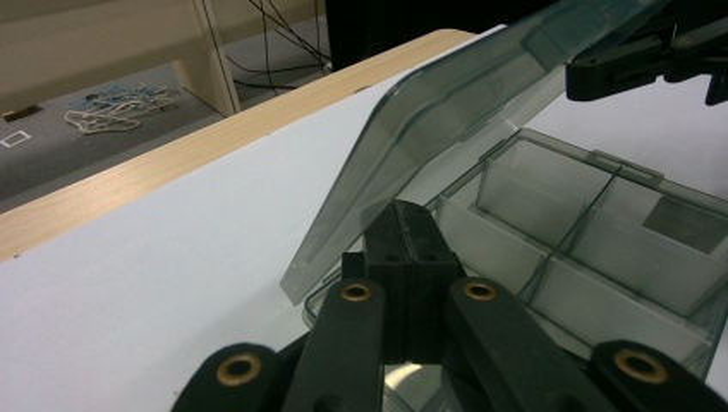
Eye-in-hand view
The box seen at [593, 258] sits 21.0 centimetres from the camera.
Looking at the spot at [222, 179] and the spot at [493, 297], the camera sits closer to the spot at [493, 297].
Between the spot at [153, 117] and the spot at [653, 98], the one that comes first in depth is the spot at [653, 98].
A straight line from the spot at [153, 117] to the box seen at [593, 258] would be 195.9 centimetres long.
